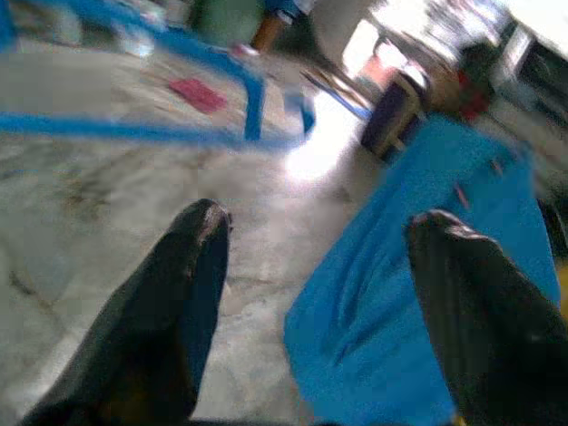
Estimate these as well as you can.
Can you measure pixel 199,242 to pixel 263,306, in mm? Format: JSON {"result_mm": 1068}
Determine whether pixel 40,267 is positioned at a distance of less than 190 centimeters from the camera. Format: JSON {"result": true}
